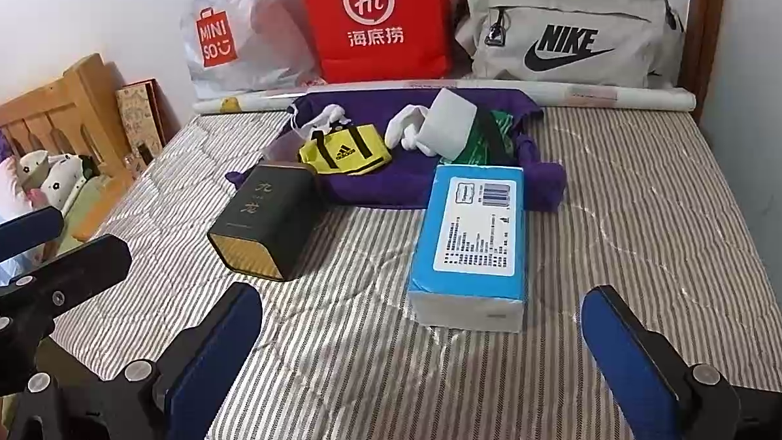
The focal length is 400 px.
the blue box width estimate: 9.2 centimeters
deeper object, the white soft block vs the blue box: The white soft block
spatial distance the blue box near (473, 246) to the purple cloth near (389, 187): 14.7 centimeters
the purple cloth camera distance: 43.9 centimeters
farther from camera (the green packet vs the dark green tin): The green packet
